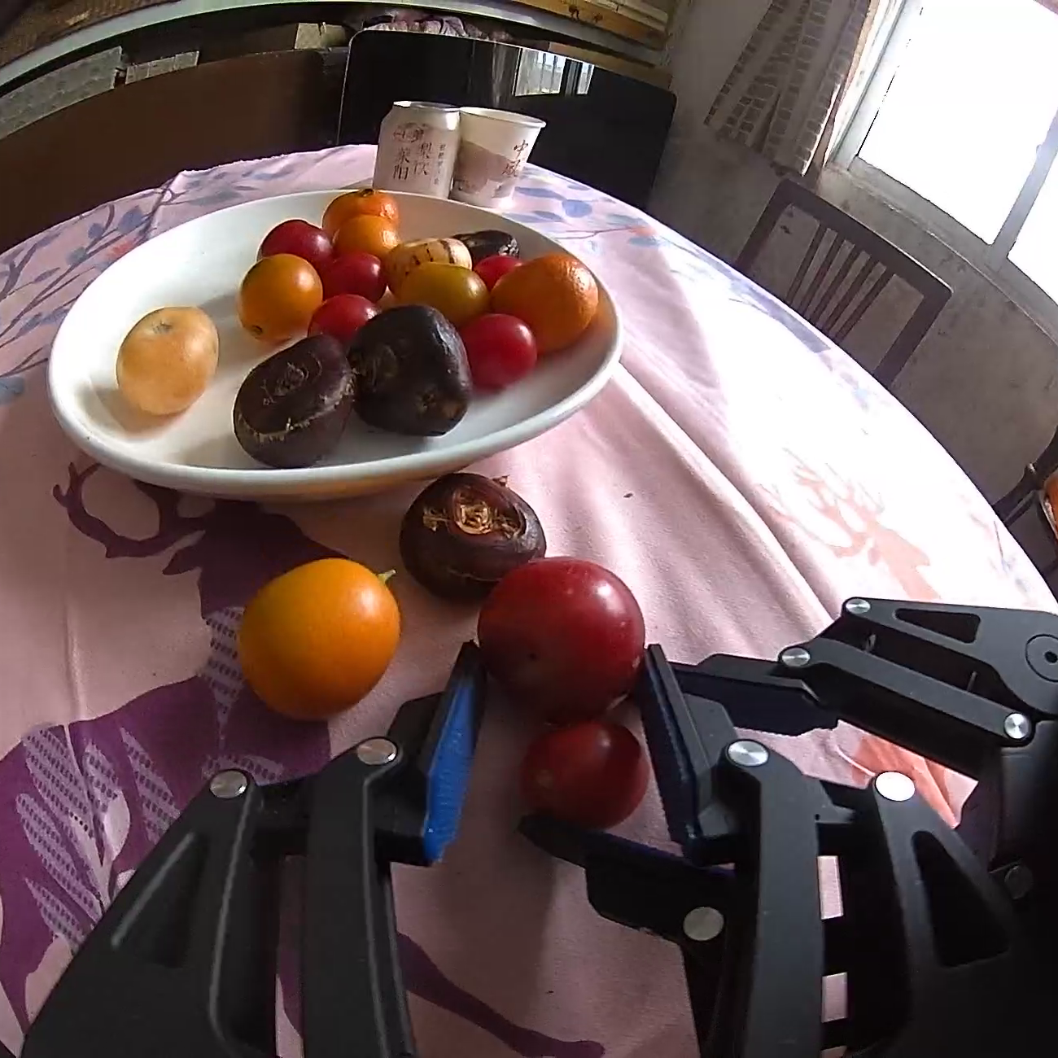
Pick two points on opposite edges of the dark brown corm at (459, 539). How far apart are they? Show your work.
Actual span: about 3.8 cm
Edge pixels: (411, 575), (518, 496)
Apparent span = sqrt((518 - 411)^2 + (575 - 496)^2) = 133 px
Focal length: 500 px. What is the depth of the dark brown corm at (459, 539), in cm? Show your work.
Depth = focal length * actual span / apparent span = 500 * 3.8 / 133 = 14.3 cm
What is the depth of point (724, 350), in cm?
27.8
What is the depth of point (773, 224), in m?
0.687
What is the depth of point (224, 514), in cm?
13.2
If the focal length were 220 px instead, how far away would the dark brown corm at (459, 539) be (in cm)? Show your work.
Depth = focal length * actual span / apparent span = 220 * 3.8 / 133 = 6.3 cm
